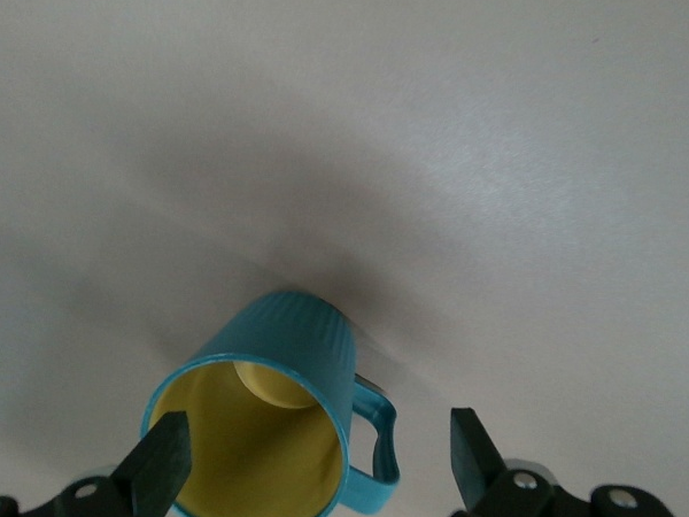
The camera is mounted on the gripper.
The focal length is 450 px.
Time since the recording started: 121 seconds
Q1. Say the depth of the spot at pixel x=202, y=197. [inches]
A1. 9.5 inches

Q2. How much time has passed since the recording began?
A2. 121 seconds have passed since the recording began.

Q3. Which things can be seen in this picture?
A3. A mug, two black gripper fingers and a pale surface

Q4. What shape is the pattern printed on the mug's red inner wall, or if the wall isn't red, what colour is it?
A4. Yellow

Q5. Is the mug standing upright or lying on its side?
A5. The mug is lying on its side.

Q6. How far away from the viewer does the cup @ x=279, y=422 sit? [inches]
A6. 9.6 inches

Q7. More than 4.4 inches between the camera and the spot at pixel x=431, y=278? (yes/no)
A7. Yes

